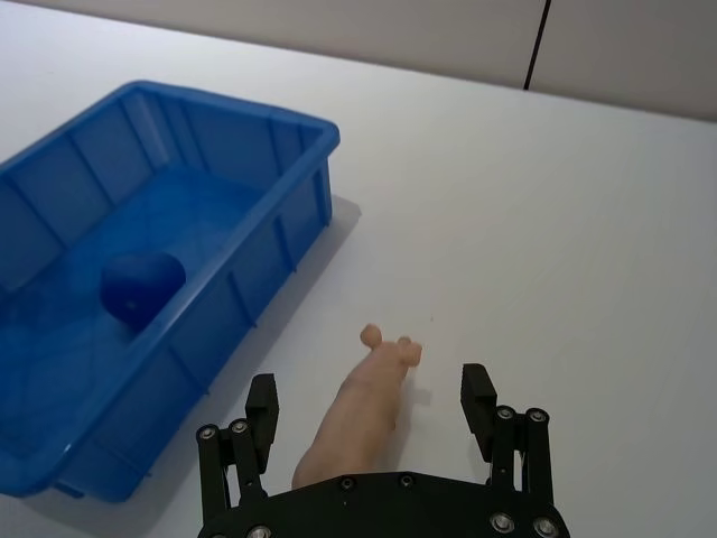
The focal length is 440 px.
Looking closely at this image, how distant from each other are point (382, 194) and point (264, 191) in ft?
0.30

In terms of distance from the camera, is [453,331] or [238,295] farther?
[453,331]

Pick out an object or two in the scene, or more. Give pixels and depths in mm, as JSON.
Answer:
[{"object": "pink pig toy", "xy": [368, 407], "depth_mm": 184}]

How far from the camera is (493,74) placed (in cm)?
43.7

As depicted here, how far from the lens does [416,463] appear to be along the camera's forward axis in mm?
216

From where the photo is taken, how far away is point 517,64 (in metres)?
0.42

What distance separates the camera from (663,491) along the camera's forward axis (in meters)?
0.20

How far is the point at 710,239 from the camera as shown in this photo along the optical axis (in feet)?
0.98

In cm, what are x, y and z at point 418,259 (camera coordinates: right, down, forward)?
(4.2, -0.7, 30.0)

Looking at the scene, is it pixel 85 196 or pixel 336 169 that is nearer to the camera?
pixel 85 196

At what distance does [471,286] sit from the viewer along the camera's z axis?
285 millimetres

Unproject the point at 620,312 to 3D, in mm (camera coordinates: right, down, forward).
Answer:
(160, 26, 266)

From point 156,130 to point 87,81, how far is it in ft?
0.69

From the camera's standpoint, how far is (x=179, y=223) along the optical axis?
0.33 m

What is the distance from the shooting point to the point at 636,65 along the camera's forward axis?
378 mm

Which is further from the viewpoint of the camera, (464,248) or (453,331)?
(464,248)

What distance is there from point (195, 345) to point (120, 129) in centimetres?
19.8

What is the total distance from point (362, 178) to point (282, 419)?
20.0 centimetres
